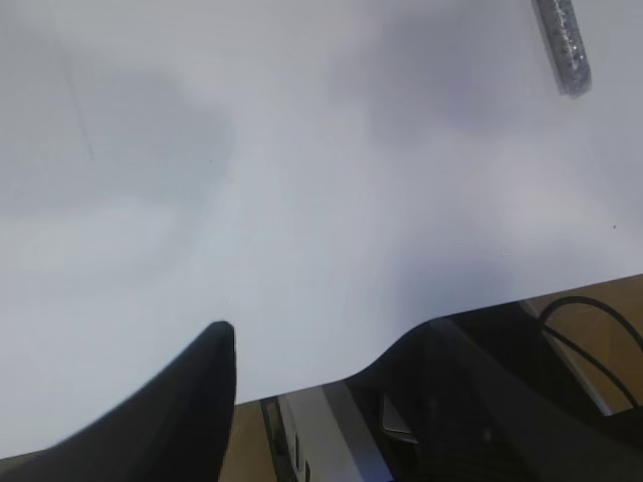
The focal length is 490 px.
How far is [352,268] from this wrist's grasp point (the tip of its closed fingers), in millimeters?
144

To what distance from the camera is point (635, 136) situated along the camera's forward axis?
278 mm

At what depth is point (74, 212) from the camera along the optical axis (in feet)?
0.755

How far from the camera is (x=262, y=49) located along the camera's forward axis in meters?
0.231

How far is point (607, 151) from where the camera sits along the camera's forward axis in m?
0.277

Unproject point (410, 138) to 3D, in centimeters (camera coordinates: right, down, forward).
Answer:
(4.6, -4.4, 25.4)

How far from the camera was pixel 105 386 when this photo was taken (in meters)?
0.251

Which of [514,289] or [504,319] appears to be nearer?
[514,289]

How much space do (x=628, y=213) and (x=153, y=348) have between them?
0.274 metres

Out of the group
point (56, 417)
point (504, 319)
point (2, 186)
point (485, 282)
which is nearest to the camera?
point (2, 186)

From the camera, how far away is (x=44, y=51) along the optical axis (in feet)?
0.703

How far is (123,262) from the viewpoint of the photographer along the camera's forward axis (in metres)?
0.239

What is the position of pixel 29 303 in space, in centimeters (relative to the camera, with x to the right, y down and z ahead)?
(-13.7, 3.8, 23.5)

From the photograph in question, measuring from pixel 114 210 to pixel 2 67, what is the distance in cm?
7.5

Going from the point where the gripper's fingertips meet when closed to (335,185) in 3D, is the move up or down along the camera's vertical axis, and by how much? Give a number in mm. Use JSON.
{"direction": "up", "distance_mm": 51}

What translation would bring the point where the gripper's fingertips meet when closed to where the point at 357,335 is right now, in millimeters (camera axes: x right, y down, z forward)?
(17, 30, 153)

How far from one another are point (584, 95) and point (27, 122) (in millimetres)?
275

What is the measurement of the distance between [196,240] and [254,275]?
3.4cm

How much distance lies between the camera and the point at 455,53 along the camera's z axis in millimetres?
249

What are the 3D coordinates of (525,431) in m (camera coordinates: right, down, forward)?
(0.030, 0.031, 0.074)

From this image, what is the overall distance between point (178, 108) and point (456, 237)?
0.159 m

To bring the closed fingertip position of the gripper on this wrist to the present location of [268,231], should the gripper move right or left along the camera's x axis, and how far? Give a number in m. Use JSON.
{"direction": "left", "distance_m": 0.029}

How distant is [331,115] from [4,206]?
0.155m

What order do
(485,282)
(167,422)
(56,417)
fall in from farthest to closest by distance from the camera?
(485,282), (56,417), (167,422)

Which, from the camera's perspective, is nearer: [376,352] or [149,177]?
[149,177]

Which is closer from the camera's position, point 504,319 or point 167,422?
point 167,422

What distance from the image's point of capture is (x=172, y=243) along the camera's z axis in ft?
0.794
